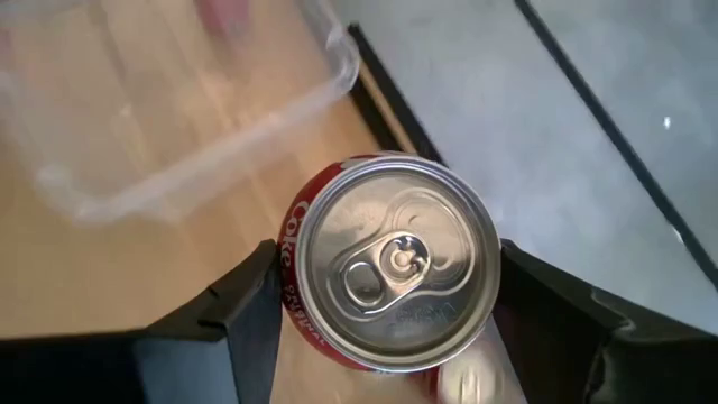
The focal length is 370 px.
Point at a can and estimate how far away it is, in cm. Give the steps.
Pixel: (389, 259)
Endpoints: (281, 262), (498, 262)
Size in the image = 498 - 281 = 217 px
Actual size ~ 5.8 cm
Distance from the camera = focal length * actual size / size in the image = 370 * 5.8 / 217 = 9.9 cm
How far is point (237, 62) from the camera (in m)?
0.460
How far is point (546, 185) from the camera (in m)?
0.494
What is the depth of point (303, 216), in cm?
9.6
